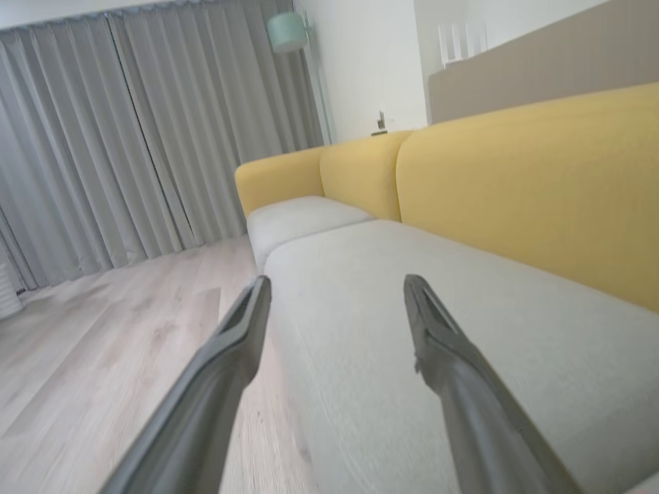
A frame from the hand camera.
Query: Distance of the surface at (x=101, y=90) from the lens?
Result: Around 274 cm.
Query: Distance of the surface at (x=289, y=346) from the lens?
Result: Around 69 cm.
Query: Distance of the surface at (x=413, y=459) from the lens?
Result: Around 35 cm.
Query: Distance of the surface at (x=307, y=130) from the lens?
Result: Around 328 cm.
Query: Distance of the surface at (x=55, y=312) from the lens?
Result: Around 219 cm.
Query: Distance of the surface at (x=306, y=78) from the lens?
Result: Around 318 cm.
